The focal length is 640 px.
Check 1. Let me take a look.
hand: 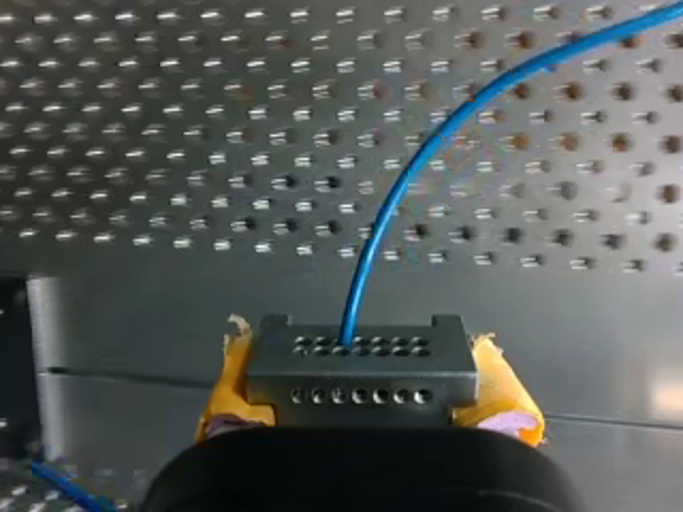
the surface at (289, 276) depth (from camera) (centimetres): 30
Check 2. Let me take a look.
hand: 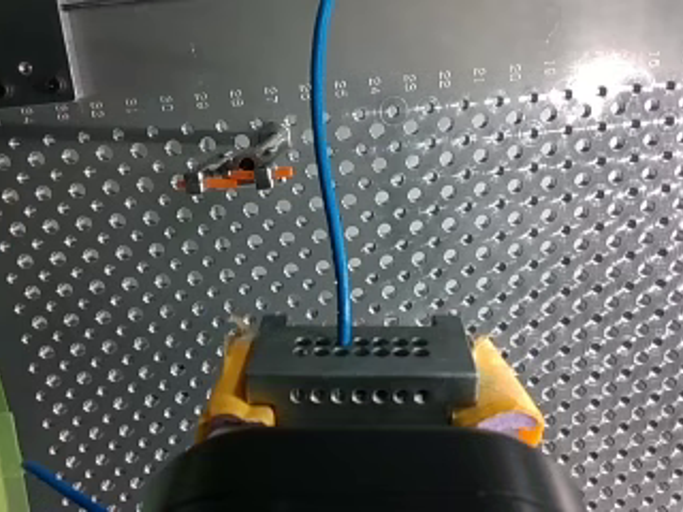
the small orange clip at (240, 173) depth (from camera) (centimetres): 23
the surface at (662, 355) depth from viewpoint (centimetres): 42
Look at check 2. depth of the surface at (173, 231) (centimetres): 40
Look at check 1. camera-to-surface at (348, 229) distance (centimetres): 29
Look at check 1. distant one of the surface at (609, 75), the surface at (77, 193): surface at (77, 193)
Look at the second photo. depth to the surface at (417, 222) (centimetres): 39
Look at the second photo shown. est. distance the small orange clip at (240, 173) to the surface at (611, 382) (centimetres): 31
